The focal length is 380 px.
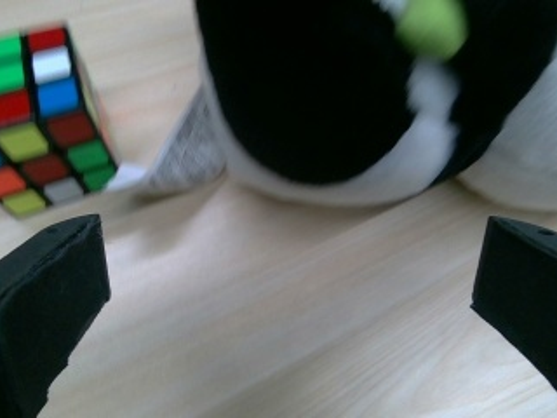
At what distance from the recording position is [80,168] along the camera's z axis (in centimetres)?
16.7

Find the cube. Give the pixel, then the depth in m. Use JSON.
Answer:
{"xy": [18, 119], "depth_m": 0.137}

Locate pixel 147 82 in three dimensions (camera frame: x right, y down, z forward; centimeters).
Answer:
(-8.1, -7.7, 22.6)

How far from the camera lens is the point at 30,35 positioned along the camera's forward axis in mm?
160

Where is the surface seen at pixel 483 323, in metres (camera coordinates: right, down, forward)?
(0.090, 0.050, 0.172)

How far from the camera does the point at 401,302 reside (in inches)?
6.83

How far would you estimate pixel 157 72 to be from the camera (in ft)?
0.759

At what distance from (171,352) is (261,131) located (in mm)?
98

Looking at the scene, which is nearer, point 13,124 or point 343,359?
point 13,124

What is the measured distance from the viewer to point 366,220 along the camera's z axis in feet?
0.632

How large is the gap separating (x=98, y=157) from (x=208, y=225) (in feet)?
0.194

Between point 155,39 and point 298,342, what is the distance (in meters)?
0.210

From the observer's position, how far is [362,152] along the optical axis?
131 millimetres

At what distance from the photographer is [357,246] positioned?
0.608 ft

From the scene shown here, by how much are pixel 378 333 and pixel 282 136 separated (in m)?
0.095

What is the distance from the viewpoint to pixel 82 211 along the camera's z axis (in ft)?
0.599

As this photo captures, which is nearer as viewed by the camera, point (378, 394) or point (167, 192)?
point (378, 394)

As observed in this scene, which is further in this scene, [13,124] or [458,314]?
[458,314]

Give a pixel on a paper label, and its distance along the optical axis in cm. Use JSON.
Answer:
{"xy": [183, 157], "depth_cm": 17.1}
